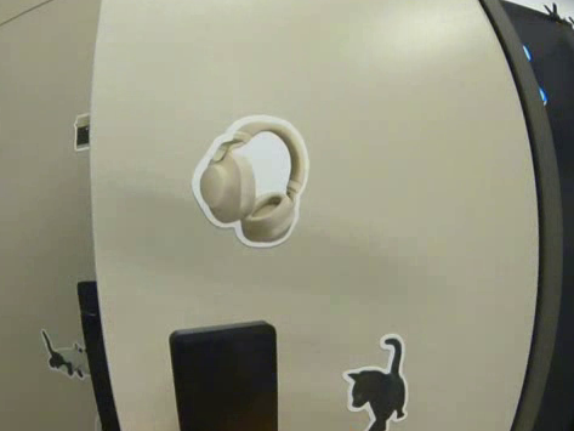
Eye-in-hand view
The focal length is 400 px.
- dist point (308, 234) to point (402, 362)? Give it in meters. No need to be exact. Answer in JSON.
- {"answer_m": 0.06}
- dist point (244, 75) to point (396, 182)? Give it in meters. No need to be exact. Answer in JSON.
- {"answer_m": 0.07}
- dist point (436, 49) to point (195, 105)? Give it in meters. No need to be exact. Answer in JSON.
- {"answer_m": 0.10}
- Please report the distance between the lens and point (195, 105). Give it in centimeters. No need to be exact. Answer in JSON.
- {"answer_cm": 12}
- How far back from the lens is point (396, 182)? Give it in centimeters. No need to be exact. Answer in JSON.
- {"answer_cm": 13}
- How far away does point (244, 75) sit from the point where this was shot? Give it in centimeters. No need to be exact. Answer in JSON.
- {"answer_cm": 13}
